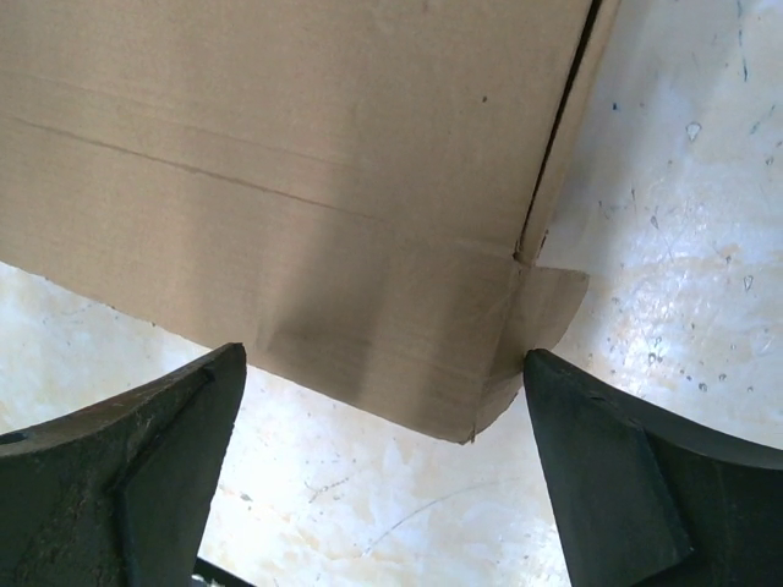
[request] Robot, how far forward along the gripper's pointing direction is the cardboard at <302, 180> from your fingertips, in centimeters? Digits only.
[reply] 3.6
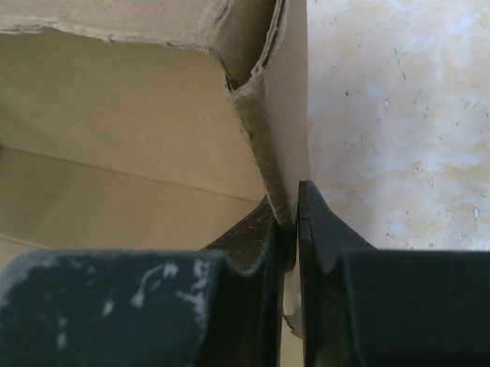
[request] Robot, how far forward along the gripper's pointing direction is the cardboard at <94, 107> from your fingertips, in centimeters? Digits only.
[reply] 6.7
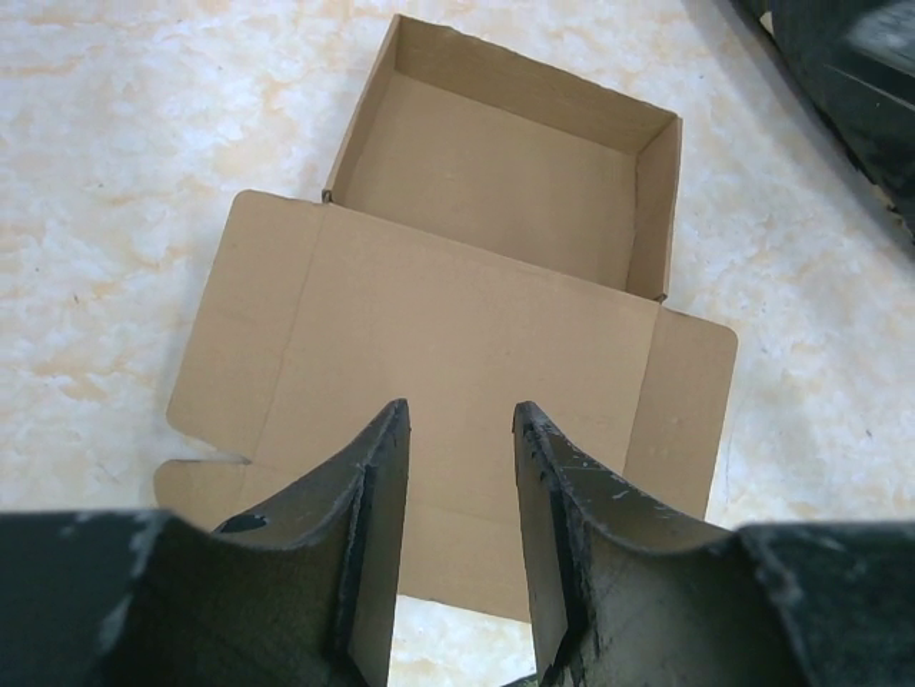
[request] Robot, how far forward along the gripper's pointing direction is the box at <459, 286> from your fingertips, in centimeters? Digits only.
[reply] 20.0
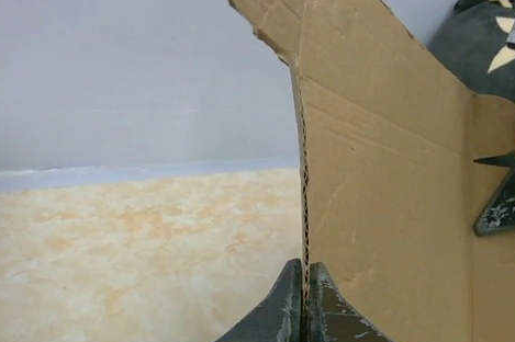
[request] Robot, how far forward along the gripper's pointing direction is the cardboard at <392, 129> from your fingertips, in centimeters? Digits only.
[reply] 11.5
